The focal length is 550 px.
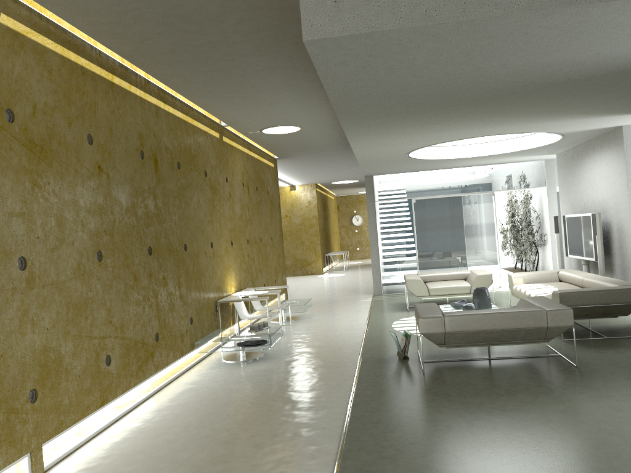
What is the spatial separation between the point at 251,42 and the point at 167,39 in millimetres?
747

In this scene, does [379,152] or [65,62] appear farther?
[379,152]

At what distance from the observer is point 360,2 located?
11.0ft

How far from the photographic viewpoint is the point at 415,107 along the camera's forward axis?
220 inches

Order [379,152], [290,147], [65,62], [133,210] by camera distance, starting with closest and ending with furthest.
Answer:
[65,62], [133,210], [379,152], [290,147]

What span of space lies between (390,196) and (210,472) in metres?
9.38

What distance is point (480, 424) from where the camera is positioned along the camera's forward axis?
401 cm

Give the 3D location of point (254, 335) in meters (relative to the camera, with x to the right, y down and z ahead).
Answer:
(-0.75, 1.22, 6.71)

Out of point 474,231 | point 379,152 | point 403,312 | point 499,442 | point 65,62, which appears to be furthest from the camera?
point 474,231

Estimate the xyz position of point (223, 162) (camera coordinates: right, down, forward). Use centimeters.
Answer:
(-144, -116, 853)

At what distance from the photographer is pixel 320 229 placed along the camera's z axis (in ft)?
66.2

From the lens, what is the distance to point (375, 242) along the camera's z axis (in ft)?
40.5

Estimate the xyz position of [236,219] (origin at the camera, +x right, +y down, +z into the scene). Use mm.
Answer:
(-1300, -280, 9044)

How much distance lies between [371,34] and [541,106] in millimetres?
3419

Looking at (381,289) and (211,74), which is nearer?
(211,74)

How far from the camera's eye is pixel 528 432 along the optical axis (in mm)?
3790

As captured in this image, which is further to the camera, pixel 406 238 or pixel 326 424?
pixel 406 238

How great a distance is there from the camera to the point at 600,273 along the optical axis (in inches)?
326

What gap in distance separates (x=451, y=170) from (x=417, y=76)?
7974 millimetres

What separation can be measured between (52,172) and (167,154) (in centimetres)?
229

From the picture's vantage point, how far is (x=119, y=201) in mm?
5101

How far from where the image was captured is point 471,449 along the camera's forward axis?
11.7ft

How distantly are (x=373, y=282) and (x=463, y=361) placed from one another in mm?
6538
